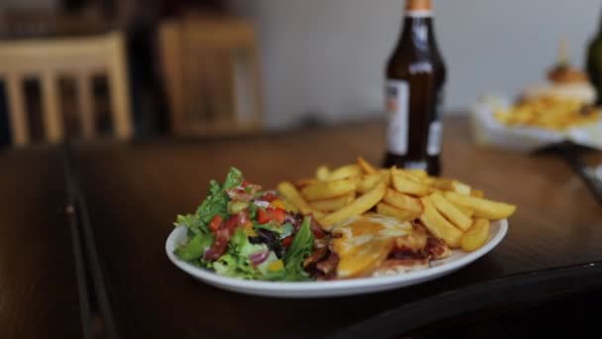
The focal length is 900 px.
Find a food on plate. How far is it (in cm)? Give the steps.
Location: (335, 223)
Opposite edges: (177, 247), (513, 211)
Span in pixels = √((513 - 177)² + (247 - 211)²) = 338 px
Actual span ≈ 26.7 cm
Depth = focal length × actual span / span in pixels = 900 × 26.7 / 338 = 71.1 cm
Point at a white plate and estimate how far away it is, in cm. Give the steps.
Location: (335, 285)
Opposite edges: (180, 268), (504, 235)
Span in pixels = √((504 - 180)² + (268 - 235)²) = 326 px
Actual span ≈ 23.9 cm
Depth = focal length × actual span / span in pixels = 900 × 23.9 / 326 = 66.0 cm
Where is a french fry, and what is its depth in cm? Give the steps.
Location: (482, 206)
Opposite edges: (445, 195), (513, 213)
Span in pixels = √((513 - 445)² + (213 - 195)²) = 70 px
Actual span ≈ 6.1 cm
Depth = focal length × actual span / span in pixels = 900 × 6.1 / 70 = 78.4 cm
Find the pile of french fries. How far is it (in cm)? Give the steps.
Location: (398, 201)
Opposite edges: (279, 183), (513, 213)
Span in pixels = √((513 - 279)² + (213 - 183)²) = 236 px
Actual span ≈ 20.4 cm
Depth = focal length × actual span / span in pixels = 900 × 20.4 / 236 = 77.8 cm
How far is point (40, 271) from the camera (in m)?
0.771
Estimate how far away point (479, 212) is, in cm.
77.8
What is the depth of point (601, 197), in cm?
94.5
